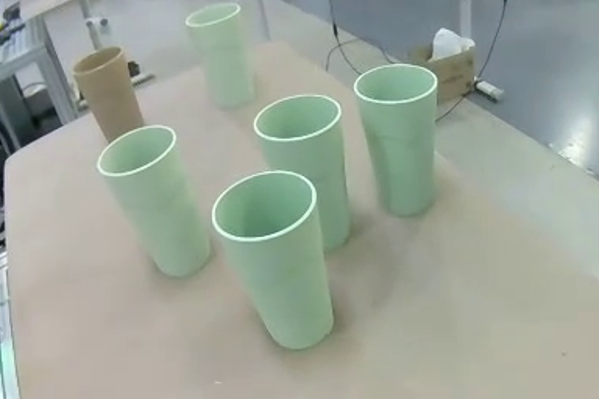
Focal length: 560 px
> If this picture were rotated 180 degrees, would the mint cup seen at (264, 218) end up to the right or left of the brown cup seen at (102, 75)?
Left
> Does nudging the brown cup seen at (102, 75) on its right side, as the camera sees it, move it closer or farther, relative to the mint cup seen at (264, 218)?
Farther
